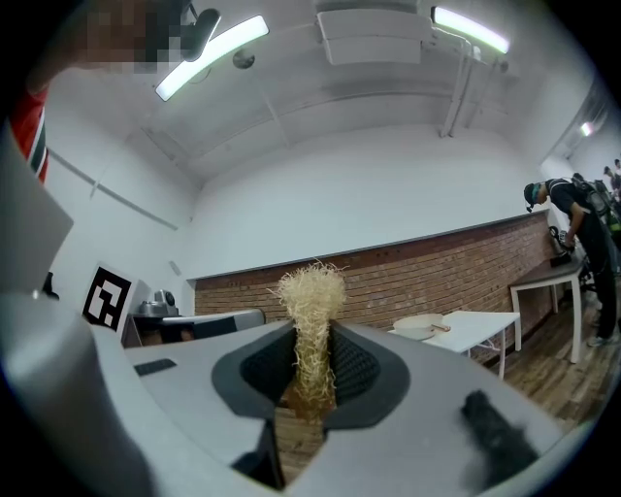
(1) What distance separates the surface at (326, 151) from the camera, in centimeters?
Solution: The surface at (326, 151) sits 164.8 cm from the camera.
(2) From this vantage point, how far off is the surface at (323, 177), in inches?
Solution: The surface at (323, 177) is at a depth of 60.0 in.
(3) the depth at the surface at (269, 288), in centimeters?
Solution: The camera is separated from the surface at (269, 288) by 143.7 cm.
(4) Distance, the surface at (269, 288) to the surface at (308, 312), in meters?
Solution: The distance from the surface at (269, 288) to the surface at (308, 312) is 1.464 m.
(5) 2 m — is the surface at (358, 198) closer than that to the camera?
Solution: Yes.
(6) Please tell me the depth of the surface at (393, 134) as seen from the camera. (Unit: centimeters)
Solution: The z-distance from the camera to the surface at (393, 134) is 151.6 cm.
